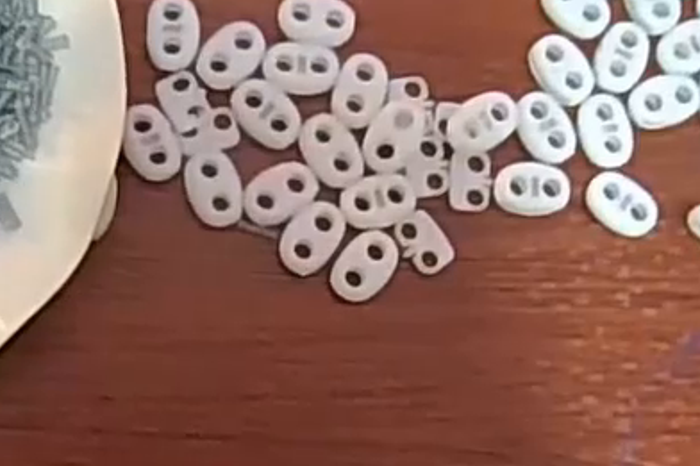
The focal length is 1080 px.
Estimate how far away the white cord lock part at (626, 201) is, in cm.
32.5
